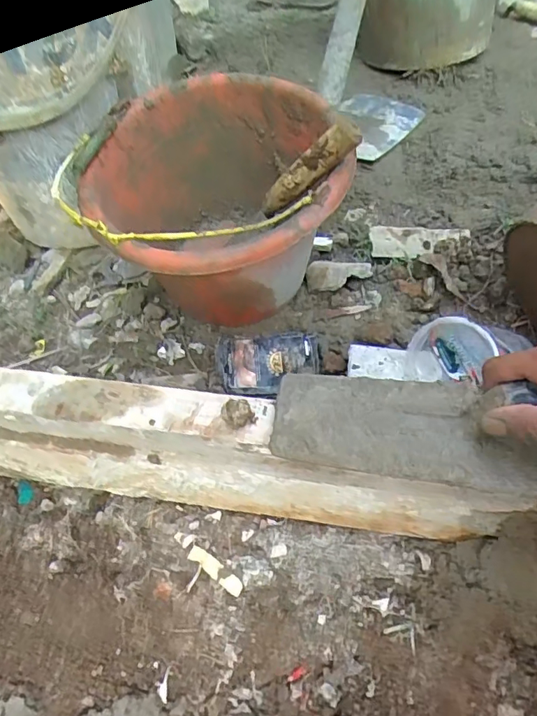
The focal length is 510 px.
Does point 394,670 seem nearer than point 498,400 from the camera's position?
No

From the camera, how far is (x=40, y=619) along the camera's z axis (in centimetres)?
50.2

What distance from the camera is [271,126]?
672mm

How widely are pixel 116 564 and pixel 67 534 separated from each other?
0.06 m

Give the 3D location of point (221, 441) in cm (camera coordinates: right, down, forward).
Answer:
(-3.7, 6.5, 39.8)

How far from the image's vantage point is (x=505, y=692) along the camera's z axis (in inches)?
17.04

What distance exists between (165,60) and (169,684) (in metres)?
1.17

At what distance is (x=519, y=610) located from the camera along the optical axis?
430 millimetres

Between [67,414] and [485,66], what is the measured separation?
1.18m

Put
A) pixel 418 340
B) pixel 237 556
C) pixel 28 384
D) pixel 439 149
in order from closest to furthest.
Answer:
pixel 28 384
pixel 237 556
pixel 418 340
pixel 439 149

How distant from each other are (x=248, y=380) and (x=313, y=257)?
25.9cm

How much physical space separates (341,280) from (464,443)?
13.65 inches

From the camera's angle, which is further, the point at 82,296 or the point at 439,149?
the point at 439,149

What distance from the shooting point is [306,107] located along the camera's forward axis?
0.62 m

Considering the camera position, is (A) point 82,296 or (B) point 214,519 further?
(A) point 82,296

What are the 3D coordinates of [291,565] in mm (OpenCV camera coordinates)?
(21, 188, 467)

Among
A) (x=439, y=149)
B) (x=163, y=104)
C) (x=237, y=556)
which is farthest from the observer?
(x=439, y=149)

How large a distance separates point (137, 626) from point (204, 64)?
53.84 inches

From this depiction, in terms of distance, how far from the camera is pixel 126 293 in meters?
0.71

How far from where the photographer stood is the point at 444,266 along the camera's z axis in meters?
0.67

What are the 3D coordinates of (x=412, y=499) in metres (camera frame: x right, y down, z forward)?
(0.113, 0.111, 0.402)

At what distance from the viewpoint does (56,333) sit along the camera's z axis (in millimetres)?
685

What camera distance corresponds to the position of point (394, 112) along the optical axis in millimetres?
1079
